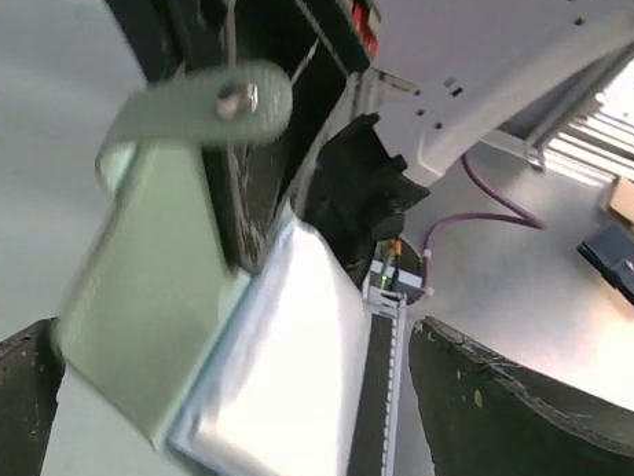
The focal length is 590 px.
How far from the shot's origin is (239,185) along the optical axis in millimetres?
181

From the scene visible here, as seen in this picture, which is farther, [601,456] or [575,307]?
[575,307]

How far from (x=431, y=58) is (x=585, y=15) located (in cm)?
38.6

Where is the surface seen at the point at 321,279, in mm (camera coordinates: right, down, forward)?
(1, 16, 224)

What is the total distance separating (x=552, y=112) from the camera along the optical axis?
0.802 metres

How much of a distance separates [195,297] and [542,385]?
4.08 inches

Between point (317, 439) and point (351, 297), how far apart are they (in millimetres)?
59

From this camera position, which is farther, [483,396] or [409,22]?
[409,22]

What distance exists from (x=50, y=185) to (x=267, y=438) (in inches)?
16.51

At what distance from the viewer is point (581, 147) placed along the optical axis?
0.879 meters

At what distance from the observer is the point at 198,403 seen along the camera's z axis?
18.1 centimetres

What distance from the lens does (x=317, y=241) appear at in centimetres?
22.9

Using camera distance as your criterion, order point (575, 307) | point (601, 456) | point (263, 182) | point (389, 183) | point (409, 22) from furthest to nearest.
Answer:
point (409, 22) > point (575, 307) > point (389, 183) > point (263, 182) > point (601, 456)

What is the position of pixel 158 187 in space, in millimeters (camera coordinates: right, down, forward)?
(-42, -13, 152)

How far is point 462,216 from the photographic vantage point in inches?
27.80

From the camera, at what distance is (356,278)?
0.573 meters

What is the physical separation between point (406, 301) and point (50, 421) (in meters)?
0.492

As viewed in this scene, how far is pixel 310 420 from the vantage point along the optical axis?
0.680 feet

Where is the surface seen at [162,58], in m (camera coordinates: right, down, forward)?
(-0.047, -0.054, 0.175)

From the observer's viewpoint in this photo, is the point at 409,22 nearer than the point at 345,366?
No

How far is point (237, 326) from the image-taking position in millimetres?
196

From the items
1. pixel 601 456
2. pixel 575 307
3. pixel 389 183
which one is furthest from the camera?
pixel 575 307

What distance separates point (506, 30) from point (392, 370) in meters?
0.295
